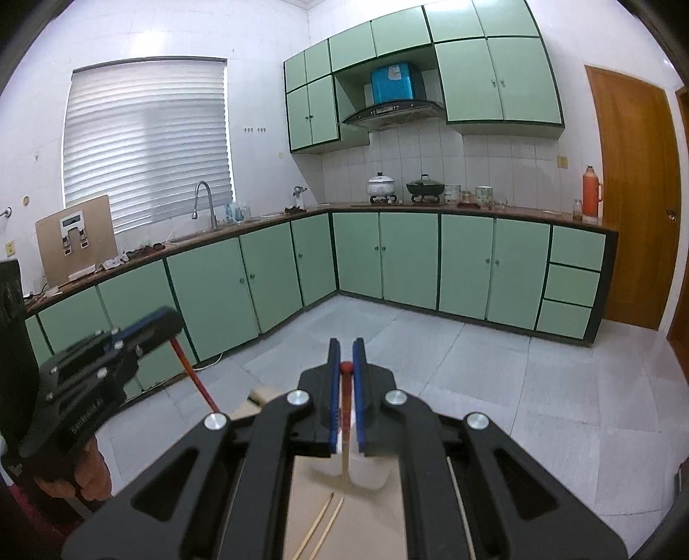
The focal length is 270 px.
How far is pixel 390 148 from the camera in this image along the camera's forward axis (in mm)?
2156

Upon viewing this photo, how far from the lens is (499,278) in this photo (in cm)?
145.9

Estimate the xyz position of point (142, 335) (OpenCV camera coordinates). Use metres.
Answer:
(-0.123, 0.032, 0.122)

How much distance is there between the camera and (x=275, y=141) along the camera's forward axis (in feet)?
7.118

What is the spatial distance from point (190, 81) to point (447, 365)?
2.759 meters

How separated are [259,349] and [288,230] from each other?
85.5cm

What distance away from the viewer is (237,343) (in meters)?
1.615

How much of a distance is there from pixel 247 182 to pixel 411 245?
146.5 cm

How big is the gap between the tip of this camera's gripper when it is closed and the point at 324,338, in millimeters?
1645

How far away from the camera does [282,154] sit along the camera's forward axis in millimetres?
2264

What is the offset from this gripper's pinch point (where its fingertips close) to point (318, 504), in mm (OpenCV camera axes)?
(-46, 330, 191)

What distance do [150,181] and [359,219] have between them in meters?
1.636

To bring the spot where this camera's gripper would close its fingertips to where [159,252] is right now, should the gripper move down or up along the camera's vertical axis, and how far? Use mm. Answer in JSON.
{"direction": "up", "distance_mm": 201}

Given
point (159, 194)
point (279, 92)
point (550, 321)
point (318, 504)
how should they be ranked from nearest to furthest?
1. point (318, 504)
2. point (550, 321)
3. point (159, 194)
4. point (279, 92)

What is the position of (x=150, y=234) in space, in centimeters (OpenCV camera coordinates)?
(-140.6, -34.7, 150.0)

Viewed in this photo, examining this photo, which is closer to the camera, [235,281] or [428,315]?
[235,281]

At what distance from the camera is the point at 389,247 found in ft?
6.283

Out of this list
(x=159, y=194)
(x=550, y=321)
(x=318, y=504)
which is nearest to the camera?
(x=318, y=504)

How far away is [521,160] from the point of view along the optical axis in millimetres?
1498

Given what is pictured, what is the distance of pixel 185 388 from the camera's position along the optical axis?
1.270m

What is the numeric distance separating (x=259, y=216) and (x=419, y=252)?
1.394 meters

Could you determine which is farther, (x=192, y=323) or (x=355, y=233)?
(x=355, y=233)

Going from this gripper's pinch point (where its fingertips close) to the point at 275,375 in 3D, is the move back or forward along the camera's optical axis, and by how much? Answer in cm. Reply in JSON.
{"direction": "forward", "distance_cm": 126.8}

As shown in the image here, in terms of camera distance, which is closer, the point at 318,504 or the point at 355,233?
the point at 318,504

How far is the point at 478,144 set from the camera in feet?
5.480

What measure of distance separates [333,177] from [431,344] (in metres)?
1.977

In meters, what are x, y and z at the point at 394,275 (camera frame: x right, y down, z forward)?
(0.364, -0.054, 1.968)
